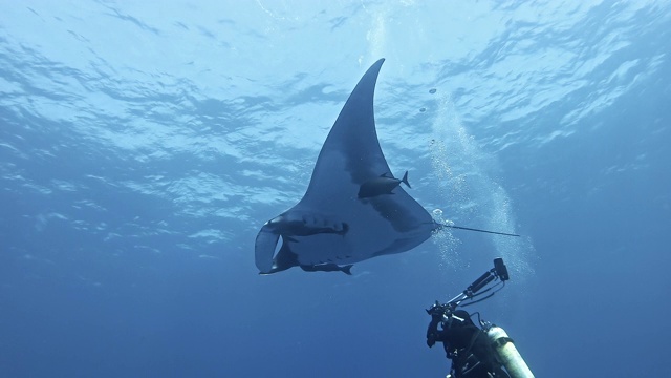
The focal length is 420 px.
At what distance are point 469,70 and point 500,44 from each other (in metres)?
1.24

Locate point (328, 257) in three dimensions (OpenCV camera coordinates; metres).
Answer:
(-0.09, 0.90, 5.51)

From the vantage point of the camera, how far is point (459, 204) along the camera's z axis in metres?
24.1

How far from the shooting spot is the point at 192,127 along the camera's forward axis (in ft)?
50.6

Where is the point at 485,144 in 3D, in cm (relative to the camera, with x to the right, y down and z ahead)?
(676, -200, 1895)

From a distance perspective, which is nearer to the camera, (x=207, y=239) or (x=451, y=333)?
(x=451, y=333)

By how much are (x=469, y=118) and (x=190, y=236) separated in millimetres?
16738

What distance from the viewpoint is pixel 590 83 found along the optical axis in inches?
658

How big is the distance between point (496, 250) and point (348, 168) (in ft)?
99.7

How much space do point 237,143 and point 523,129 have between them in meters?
12.4

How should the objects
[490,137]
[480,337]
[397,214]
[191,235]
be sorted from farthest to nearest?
[191,235]
[490,137]
[397,214]
[480,337]

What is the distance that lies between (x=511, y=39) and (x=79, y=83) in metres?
13.6

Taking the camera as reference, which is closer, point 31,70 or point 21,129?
point 31,70

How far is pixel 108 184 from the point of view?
18.9m

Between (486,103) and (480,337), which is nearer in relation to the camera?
(480,337)

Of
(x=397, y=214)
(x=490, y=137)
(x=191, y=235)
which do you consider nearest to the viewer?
(x=397, y=214)

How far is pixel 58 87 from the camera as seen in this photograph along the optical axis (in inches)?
524

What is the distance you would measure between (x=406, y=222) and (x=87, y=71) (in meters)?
11.8

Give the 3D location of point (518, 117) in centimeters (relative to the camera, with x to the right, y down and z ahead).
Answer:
(766, -301, 1767)

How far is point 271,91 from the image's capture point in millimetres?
13867

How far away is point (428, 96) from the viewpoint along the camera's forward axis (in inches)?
591

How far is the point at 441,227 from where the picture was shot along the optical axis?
537 centimetres

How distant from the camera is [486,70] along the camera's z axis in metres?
14.3
